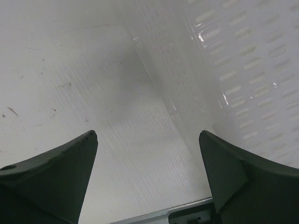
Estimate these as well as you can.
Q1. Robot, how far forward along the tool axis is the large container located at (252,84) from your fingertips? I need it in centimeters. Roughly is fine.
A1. approx. 8 cm

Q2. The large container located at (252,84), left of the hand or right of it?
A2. right

